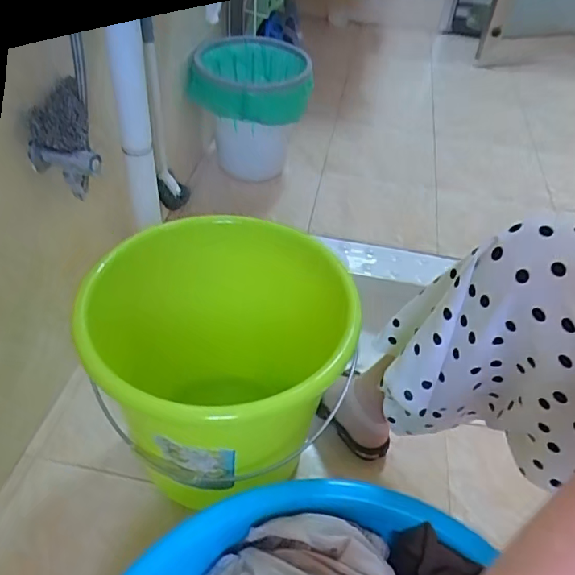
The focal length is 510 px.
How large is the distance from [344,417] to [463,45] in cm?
190.2

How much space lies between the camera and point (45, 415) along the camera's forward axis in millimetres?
770

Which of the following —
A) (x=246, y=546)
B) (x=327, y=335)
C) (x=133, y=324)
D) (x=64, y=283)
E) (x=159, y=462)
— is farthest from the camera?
(x=64, y=283)

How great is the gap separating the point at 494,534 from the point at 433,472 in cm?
10.9

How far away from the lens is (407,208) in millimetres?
1427

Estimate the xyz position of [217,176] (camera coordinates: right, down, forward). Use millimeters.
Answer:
(-164, -258, 1190)

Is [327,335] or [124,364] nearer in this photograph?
[327,335]

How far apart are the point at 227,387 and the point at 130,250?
0.843ft

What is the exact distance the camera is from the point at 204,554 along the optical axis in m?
0.55

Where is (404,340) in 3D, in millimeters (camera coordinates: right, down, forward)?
(142, 64, 621)

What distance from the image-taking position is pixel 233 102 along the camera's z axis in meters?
1.13

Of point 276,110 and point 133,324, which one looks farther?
point 276,110

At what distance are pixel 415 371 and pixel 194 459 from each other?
10.32 inches

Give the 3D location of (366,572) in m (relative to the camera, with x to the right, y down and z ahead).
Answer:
(0.076, 0.274, 0.491)

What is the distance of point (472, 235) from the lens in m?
1.36

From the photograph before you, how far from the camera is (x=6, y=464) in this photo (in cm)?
70.9

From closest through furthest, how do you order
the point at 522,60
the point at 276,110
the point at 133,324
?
the point at 133,324, the point at 276,110, the point at 522,60

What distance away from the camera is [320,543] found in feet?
1.66

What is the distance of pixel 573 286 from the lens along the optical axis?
0.40m

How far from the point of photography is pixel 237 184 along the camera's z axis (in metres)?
1.21

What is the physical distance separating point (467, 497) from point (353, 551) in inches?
12.35

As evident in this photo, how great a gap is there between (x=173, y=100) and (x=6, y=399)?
768 millimetres

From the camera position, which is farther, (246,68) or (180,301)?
(246,68)
